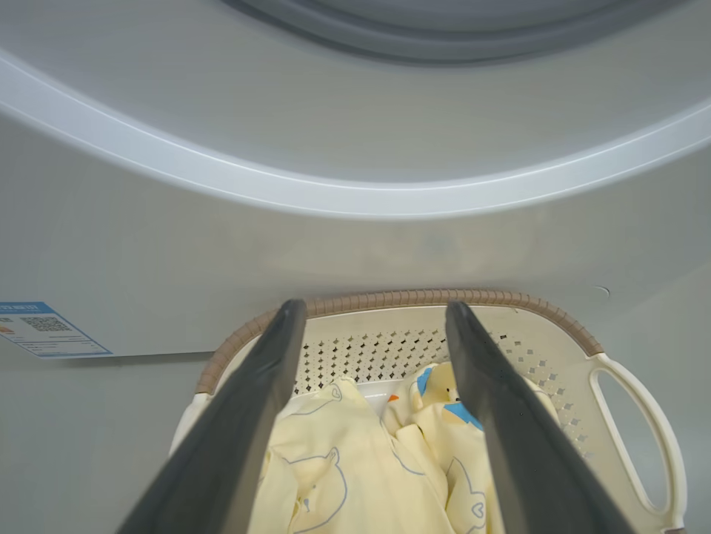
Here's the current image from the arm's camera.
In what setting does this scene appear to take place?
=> In front of a laundry machine
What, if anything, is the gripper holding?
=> Nothing; it is open and empty
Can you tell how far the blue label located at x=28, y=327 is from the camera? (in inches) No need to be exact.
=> Approx. 12 in.
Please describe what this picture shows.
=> Two dark gripper fingers are positioned over a cream-colored basket containing pale yellow printed fabric, in front of a grey appliance with a large round door.
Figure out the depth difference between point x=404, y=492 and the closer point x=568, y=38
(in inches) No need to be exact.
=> Approx. 5 in.
